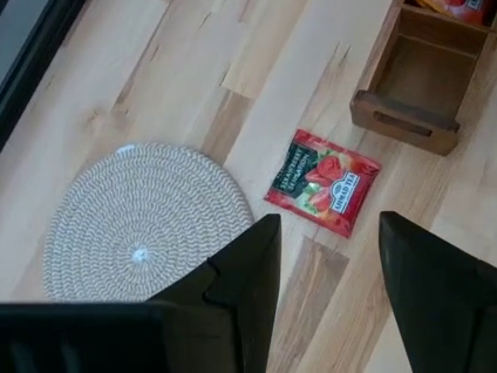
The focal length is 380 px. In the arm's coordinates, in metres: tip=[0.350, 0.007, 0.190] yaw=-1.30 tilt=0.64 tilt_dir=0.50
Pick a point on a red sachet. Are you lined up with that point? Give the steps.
Red sachet: pixel (322, 181)
Going straight down, the gripper lands at: (352, 256)
Gap right in the picture ≈ -0.021 m
Gap up in the picture ≈ 0.060 m
Picture right, in the arm's axes = (cos(yaw), sin(yaw)) = (cos(-1.30), sin(-1.30)) = (0.267, -0.964)
Picture up, in the arm's axes = (-sin(yaw), cos(yaw)) = (0.964, 0.267)
Move = gap right × picture right + gap up × picture up = -0.021 × (0.267, -0.964) + 0.060 × (0.964, 0.267) = (0.052, 0.036) m
New position = tip + move = (0.350, 0.007) + (0.052, 0.036) = (0.402, 0.043) m
Length of the move = √(0.052² + 0.036²) = 0.063 m
Lined up (within 0.02 m)? 0.063 ≥ 0.02, so no
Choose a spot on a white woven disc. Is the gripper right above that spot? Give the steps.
White woven disc: pixel (152, 210)
Going straight down, the gripper lands at: (352, 256)
Gap right in the picture ≈ -0.169 m
Gap up in the picture ≈ 0.040 m
Picture right, in the arm's axes = (cos(yaw), sin(yaw)) = (cos(-1.30), sin(-1.30)) = (0.267, -0.964)
Picture up, in the arm's axes = (-sin(yaw), cos(yaw)) = (0.964, 0.267)
Move = gap right × picture right + gap up × picture up = -0.169 × (0.267, -0.964) + 0.040 × (0.964, 0.267) = (-0.007, 0.174) m
New position = tip + move = (0.350, 0.007) + (-0.007, 0.174) = (0.343, 0.181) m
Length of the move = √((-0.007)² + 0.174²) = 0.174 m
Lined up (within 0.02 m)? 0.174 ≥ 0.02, so no
